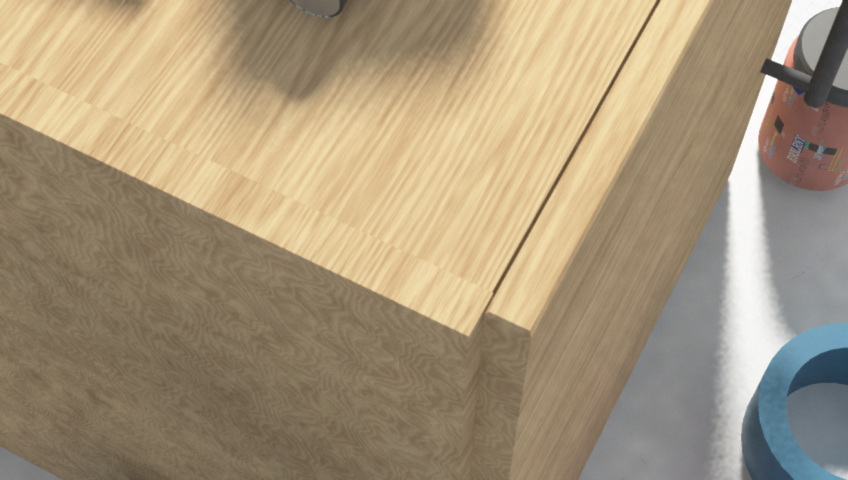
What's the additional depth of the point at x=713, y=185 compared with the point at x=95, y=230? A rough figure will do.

Roughly 34 centimetres.

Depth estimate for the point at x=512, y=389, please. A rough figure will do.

Roughly 44 centimetres.

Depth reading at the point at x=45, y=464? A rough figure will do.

Roughly 81 centimetres.

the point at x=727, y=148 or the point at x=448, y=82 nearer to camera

The point at x=448, y=82.

